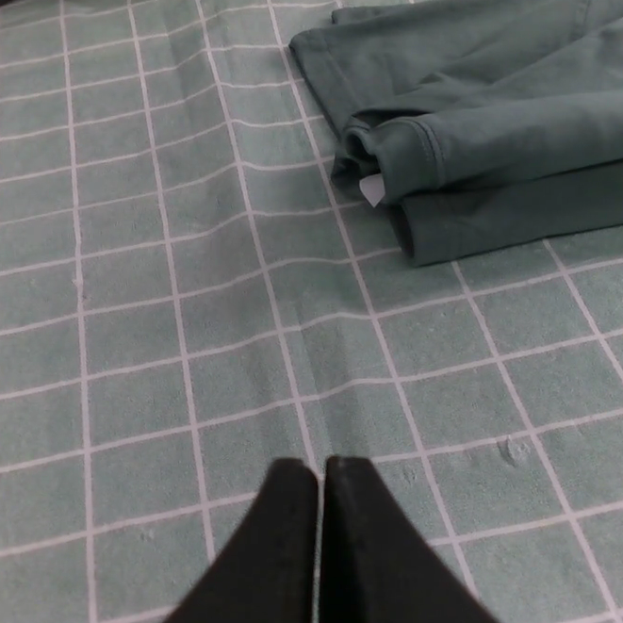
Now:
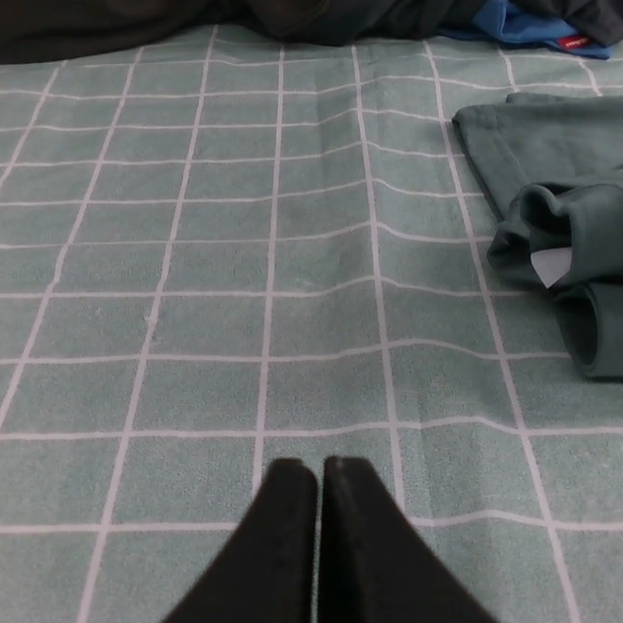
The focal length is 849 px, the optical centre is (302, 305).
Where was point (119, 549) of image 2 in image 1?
[102, 463]
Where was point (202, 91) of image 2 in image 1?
[65, 50]
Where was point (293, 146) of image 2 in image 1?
[158, 94]
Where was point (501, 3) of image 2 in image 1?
out of view
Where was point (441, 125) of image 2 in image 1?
[281, 52]
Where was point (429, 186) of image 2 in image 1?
[279, 115]
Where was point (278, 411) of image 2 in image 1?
[194, 337]
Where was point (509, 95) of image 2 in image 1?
[333, 12]
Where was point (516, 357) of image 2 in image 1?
[363, 258]
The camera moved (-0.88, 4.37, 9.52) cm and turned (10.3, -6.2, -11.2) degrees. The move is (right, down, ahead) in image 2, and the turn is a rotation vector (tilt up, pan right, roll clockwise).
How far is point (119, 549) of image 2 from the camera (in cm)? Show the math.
In image 1: (102, 463)
Lens distortion: small
Corrected for the turn = (102, 463) rotated by (-10.3, 6.2, 11.2) degrees = (147, 587)
Shift in y = 587 - 549 = 38 px
Pixels from centre = 587 - 305 = 282 px
Depth = (focal length * move down - pixels from centre * move ahead) / shift = (849 * 4.37 - 282 * 9.52) / 38 = (3710.13 - 2684.64) / 38 = 1025.49 / 38 = 27.0 cm
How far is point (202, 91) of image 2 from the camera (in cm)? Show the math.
In image 1: (65, 50)
Lens distortion: small
Corrected for the turn = (65, 50) rotated by (-10.3, 6.2, 11.2) degrees = (204, 183)
Shift in y = 183 - 91 = 92 px
Pixels from centre = 183 - 305 = -122 px
Depth = (focal length * move down - pixels from centre * move ahead) / shift = (849 * 4.37 - (-122) * 9.52) / 92 = (3710.13 - (-1161.44)) / 92 = 4871.57 / 92 = 53.0 cm
